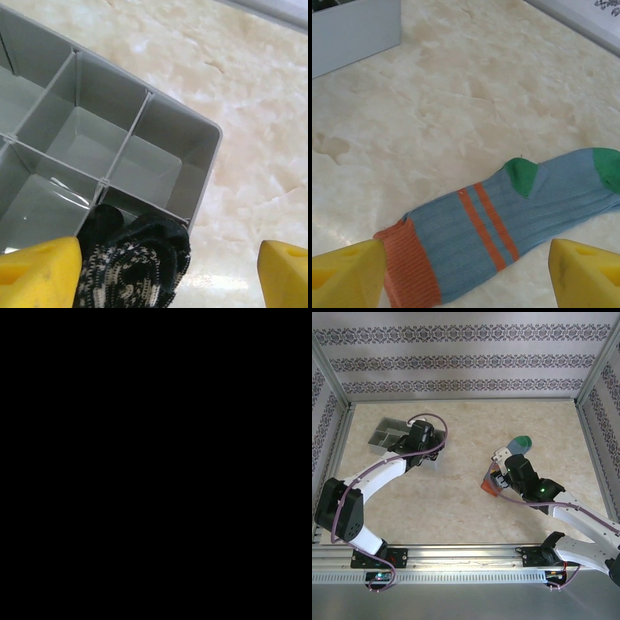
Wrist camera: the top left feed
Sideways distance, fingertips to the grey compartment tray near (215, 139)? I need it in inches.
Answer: 1.4 to the right
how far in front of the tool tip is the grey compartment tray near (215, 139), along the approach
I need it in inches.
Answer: 4.6
